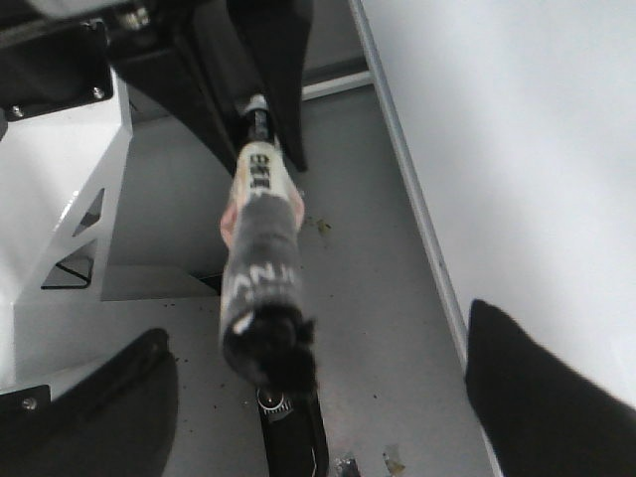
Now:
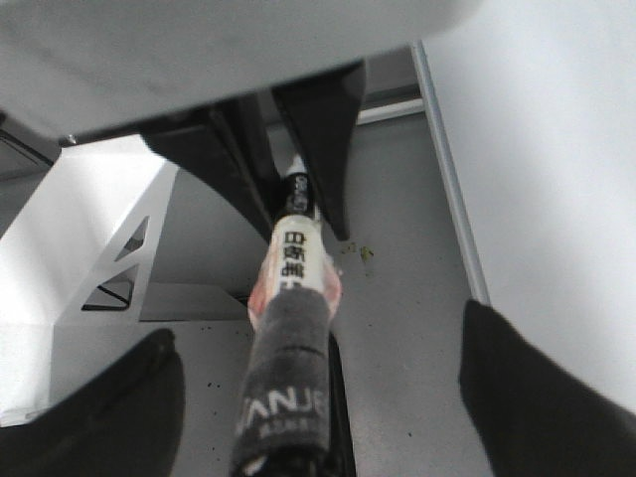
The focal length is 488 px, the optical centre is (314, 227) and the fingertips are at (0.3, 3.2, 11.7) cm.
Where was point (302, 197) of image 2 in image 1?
[262, 127]
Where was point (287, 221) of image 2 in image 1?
[251, 146]
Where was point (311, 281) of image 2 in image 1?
[277, 192]
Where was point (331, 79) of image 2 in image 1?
[283, 1]
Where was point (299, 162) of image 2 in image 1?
[256, 99]
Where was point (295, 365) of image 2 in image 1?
[270, 247]
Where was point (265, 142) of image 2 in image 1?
[223, 79]
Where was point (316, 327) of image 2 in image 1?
[285, 223]
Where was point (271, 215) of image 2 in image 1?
[235, 144]
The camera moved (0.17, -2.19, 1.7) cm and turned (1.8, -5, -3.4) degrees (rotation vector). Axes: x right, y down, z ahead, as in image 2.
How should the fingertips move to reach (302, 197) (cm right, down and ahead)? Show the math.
Match in image 1: (262, 127)
Lens distortion: small
Without the rotation = (262, 127) rotated by (-1.8, 5, 3.4) degrees = (310, 142)
Shift in y = 142 - 197 = -55 px
Pixels from centre = 142 - 227 = -85 px
Depth = (focal length · move down - pixels from centre · move ahead) / shift = (488 · (-2.19) - (-85) · 1.7) / (-55) = (-1068.72 - (-144.5)) / (-55) = -924.22 / (-55) = 16.8 cm
Right of the camera = (x - centre x) · depth / focal length = (302 - 314) · 16.8 / 488 = -0.4 cm
Down from the camera = (y - centre y) · depth / focal length = (197 - 227) · 16.8 / 488 = -1.0 cm
From the fingertips = (right, down, depth) - fingertips = (-0.4, -1.0, 16.8) - (0.3, 3.2, 11.7) = (-0.7, -4.2, 5.1) cm
Between the fingers? no
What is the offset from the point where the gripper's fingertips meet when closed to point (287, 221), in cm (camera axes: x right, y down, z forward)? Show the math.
Match in image 1: (251, 146)
Lens distortion: small
Without the rotation = (251, 146) rotated by (-1.8, 5, 3.4) degrees = (298, 160)
Shift in y = 160 - 221 = -61 px
Pixels from centre = 160 - 227 = -67 px
Depth = (focal length · move down - pixels from centre · move ahead) / shift = (488 · (-2.19) - (-67) · 1.7) / (-61) = (-1068.72 - (-113.9)) / (-61) = -954.82 / (-61) = 15.7 cm
Right of the camera = (x - centre x) · depth / focal length = (287 - 314) · 15.7 / 488 = -0.9 cm
Down from the camera = (y - centre y) · depth / focal length = (221 - 227) · 15.7 / 488 = -0.2 cm
From the fingertips = (right, down, depth) - fingertips = (-0.9, -0.2, 15.7) - (0.3, 3.2, 11.7) = (-1.2, -3.4, 4.0) cm
Between the fingers? no
